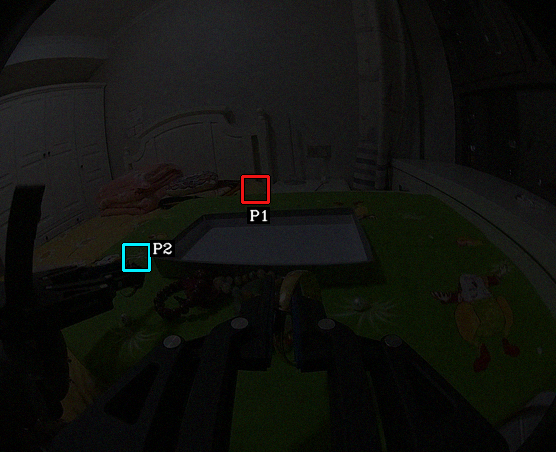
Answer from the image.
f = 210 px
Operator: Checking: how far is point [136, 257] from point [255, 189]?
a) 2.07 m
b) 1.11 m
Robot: b
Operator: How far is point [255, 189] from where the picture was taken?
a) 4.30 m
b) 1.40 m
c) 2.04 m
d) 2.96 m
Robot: b
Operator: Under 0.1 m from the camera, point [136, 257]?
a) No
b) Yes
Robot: a
